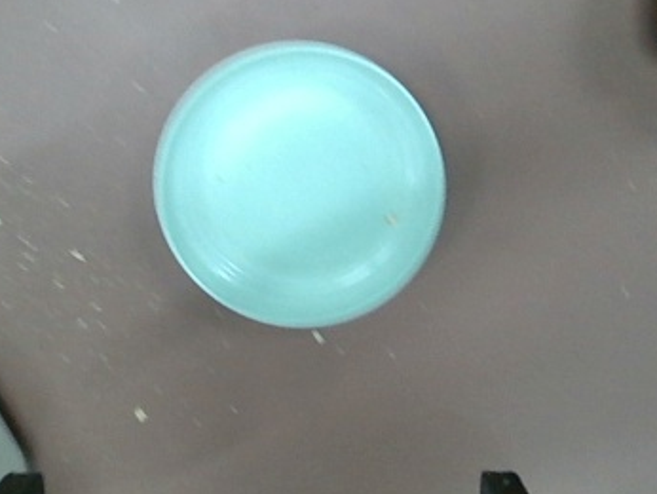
Verify: the point at 492,33 has smaller depth from the camera than the point at 654,398. (Y/N)
Y.
Give me the depth of the point at 338,234. I need it in cm.
~53.5 cm.
Work out how far the point at 424,420 is from the camera's viewpoint. I need it in cm.
~58.8 cm.
